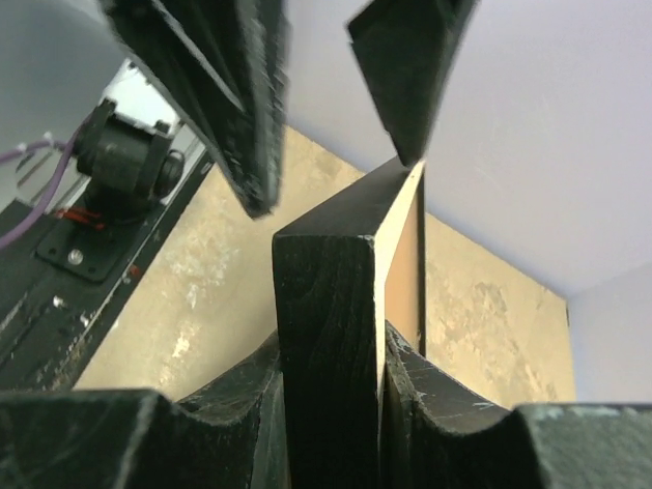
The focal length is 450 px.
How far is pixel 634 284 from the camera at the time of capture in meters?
0.767

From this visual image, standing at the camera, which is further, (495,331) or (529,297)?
(529,297)

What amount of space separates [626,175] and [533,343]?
309mm

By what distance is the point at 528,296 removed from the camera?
2.671ft

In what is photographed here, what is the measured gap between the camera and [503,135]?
66.0 centimetres

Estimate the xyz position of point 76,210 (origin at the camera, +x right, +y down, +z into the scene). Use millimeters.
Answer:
(-268, -36, 494)

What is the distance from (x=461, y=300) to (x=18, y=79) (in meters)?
0.675

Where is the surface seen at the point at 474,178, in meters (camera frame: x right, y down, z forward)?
(0.244, -0.108, 0.731)

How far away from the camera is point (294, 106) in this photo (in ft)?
2.341

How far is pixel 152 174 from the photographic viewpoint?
16.57 inches

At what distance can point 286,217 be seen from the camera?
2.094ft

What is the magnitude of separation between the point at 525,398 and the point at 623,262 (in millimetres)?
323

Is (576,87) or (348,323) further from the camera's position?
(576,87)

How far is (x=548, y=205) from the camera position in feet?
2.409

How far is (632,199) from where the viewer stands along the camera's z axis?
68.4cm

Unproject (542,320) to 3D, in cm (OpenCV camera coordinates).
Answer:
(39.7, 14.0, 80.2)

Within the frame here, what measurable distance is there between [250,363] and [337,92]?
2.073 ft

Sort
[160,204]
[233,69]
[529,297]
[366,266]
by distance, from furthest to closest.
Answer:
[529,297], [160,204], [233,69], [366,266]

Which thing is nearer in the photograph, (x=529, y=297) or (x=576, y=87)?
(x=576, y=87)

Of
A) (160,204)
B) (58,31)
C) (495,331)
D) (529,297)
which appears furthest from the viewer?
(529,297)

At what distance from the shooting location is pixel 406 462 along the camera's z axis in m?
0.071

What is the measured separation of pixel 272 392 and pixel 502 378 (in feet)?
2.243

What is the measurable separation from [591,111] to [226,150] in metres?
0.618
